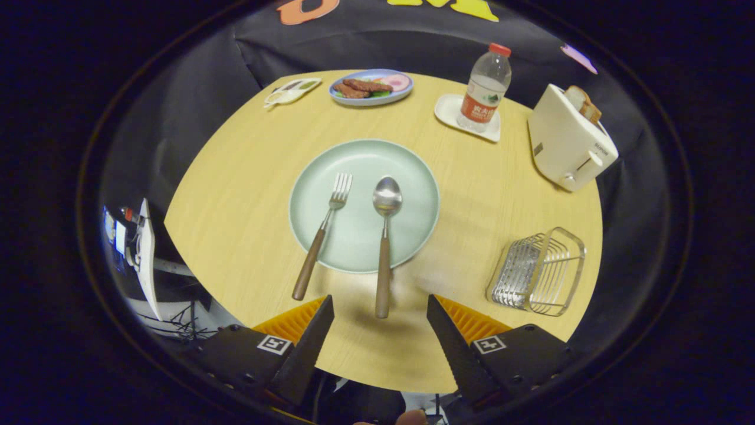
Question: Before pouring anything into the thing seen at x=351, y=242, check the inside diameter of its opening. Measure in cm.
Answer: 19

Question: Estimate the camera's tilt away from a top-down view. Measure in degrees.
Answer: 21

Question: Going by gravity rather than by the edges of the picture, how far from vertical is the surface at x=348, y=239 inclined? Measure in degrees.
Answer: 87

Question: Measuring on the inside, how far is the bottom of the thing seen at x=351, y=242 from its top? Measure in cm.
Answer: 2

